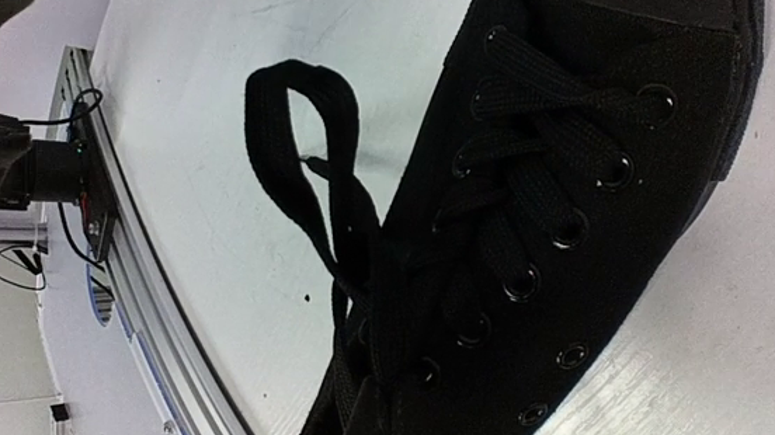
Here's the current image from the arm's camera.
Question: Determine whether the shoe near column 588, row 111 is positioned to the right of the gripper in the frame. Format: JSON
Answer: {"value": true}

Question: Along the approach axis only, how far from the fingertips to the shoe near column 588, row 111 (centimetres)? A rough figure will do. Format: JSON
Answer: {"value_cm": 3}

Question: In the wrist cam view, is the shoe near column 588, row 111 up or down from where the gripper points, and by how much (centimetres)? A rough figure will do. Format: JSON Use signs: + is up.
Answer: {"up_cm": 5}

